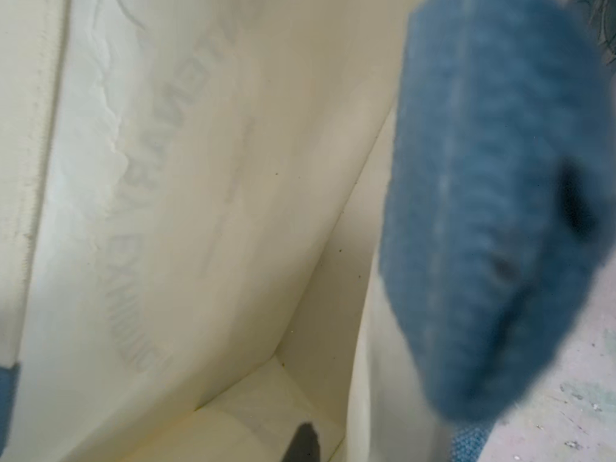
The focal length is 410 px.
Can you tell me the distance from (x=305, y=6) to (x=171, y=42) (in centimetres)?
5.4

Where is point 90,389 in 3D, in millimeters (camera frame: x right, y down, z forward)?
(-92, 63, 194)

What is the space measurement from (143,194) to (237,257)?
0.079 m

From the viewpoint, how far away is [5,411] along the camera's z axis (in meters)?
0.169

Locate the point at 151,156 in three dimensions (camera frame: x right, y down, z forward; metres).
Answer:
(-0.055, -0.025, 0.153)

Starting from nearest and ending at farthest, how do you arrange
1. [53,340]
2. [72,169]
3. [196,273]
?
[72,169] → [53,340] → [196,273]

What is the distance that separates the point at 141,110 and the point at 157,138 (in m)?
0.012

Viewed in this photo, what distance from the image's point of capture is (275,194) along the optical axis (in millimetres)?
223

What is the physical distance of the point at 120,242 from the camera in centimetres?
16.6

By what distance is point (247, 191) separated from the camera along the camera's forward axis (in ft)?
0.687

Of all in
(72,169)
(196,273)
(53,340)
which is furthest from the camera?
(196,273)

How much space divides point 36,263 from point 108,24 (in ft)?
0.253

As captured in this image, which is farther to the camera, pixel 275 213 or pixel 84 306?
pixel 275 213

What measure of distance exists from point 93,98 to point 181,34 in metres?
0.032

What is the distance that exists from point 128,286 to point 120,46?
9.2 cm

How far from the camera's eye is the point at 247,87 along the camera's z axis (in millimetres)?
165

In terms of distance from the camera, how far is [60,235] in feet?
0.482

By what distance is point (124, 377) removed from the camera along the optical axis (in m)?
0.204

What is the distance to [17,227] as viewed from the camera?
137 mm

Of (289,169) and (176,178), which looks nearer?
(176,178)

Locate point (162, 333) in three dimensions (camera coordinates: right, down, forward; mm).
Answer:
(-69, 46, 213)

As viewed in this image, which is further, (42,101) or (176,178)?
(176,178)

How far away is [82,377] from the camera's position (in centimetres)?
18.7
